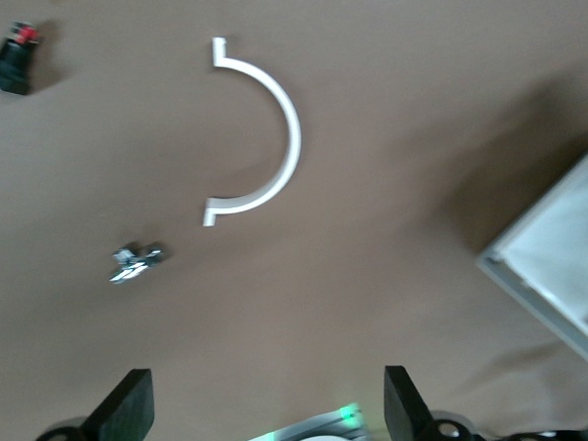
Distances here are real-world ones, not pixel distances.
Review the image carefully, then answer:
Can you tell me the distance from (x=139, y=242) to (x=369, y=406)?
441mm

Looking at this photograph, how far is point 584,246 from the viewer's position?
510 millimetres

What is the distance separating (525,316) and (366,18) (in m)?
0.486

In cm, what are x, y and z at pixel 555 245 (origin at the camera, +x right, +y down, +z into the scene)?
(33.9, 3.2, 50.2)

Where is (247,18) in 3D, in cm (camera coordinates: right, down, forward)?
(-4.5, -19.5, 38.0)

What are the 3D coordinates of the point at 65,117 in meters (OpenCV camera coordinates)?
(-0.230, -0.103, 0.394)

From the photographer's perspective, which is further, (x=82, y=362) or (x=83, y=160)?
(x=82, y=362)

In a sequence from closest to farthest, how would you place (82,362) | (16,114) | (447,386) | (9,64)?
1. (9,64)
2. (16,114)
3. (82,362)
4. (447,386)

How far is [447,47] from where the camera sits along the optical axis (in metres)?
0.416

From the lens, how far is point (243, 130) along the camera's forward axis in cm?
42.3

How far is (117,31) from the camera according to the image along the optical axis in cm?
37.0

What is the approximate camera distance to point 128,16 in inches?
14.43

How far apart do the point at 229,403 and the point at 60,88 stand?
46.7cm

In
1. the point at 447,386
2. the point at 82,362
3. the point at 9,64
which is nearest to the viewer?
the point at 9,64

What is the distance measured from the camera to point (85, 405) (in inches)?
21.47

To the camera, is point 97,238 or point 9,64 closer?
point 9,64

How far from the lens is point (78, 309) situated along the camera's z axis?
1.584ft

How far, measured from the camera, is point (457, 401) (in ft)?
2.122

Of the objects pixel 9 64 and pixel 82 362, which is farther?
pixel 82 362

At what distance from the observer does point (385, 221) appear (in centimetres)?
49.1

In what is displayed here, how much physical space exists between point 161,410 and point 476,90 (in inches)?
23.52

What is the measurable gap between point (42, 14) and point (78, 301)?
0.314 metres

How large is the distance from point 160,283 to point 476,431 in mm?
606
